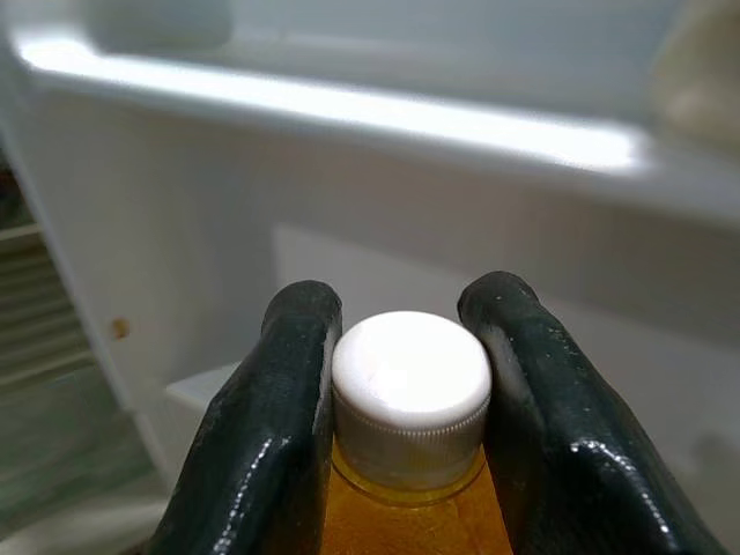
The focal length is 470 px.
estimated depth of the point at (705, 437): 194 millimeters
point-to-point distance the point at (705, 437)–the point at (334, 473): 190 millimeters
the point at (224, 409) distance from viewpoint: 60 millimeters
